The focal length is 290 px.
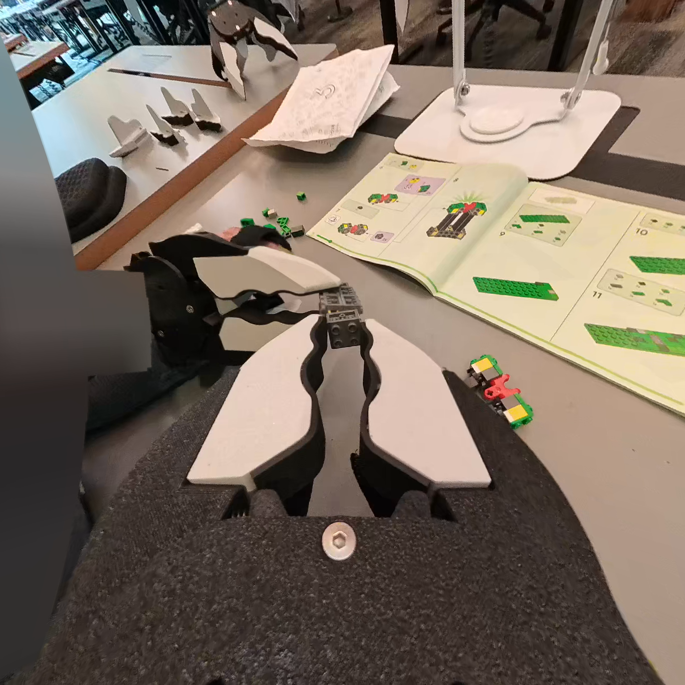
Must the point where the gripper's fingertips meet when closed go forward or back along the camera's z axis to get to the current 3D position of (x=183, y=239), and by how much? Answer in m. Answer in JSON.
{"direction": "forward", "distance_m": 0.031}

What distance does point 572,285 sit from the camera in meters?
0.245

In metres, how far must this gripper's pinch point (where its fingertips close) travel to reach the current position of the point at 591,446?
0.191

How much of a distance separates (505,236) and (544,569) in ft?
1.002

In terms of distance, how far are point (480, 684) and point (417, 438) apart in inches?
1.59

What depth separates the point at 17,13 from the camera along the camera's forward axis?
3.984 meters

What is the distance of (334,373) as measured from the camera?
27.0 centimetres

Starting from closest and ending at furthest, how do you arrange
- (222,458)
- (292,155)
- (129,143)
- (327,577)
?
(327,577) → (222,458) → (292,155) → (129,143)

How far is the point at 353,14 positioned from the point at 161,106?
3.263 meters

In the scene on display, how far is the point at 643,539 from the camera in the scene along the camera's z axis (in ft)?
0.544

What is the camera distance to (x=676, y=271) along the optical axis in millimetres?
228

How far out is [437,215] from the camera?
1.007 ft

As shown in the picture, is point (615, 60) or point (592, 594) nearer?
point (592, 594)

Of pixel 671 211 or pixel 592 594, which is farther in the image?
pixel 671 211

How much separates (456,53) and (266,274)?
41.2cm

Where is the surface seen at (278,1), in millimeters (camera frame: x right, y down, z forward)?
(-574, -3042, 2562)

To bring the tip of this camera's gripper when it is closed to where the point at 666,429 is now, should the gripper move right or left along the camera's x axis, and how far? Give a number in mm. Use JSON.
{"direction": "right", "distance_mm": 210}

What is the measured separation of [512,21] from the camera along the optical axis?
184.3 cm

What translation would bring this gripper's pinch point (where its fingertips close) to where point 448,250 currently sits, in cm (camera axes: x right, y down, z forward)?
(10.4, -8.0, 13.8)

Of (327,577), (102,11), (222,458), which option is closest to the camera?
(327,577)

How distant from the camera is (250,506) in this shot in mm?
63

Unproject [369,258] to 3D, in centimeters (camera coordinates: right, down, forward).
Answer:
(2.9, -9.1, 31.4)

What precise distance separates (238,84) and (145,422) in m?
0.623

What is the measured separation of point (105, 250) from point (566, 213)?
0.634 m

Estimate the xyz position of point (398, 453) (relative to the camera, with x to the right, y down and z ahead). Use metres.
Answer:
(0.013, 0.026, 0.068)

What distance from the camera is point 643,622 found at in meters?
0.152

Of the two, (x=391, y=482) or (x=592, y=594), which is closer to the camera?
(x=592, y=594)
